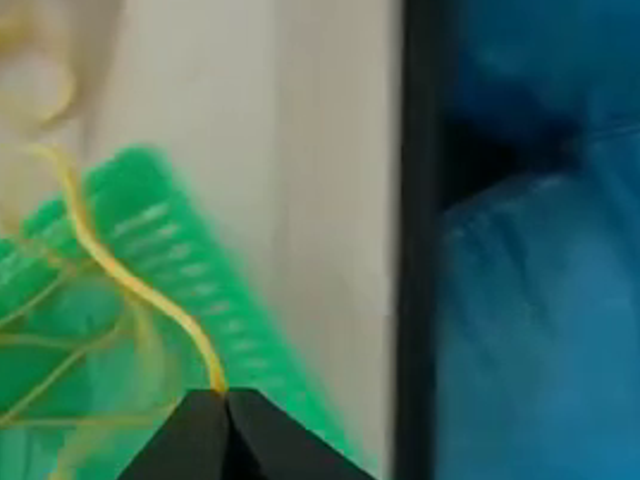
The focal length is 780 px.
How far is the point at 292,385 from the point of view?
0.231 metres

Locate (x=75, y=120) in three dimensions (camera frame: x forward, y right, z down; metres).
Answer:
(0.259, -0.084, -0.042)

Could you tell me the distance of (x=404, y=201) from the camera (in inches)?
12.57

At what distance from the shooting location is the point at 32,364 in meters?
0.244

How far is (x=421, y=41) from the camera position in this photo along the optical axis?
32.7cm

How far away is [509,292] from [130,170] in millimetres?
307

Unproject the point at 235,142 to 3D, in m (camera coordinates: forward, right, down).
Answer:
(0.288, -0.032, -0.036)

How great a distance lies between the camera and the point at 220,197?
283 millimetres

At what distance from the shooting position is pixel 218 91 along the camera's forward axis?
28.6 cm

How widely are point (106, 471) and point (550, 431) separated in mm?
293

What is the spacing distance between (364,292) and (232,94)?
0.091 meters

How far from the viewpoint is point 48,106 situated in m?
0.255

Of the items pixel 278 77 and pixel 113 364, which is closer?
pixel 113 364

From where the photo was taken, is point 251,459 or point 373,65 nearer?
point 251,459

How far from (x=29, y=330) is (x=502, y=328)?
293 millimetres

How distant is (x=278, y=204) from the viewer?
11.58 inches

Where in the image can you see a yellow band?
(103, 275)

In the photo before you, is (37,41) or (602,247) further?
(602,247)
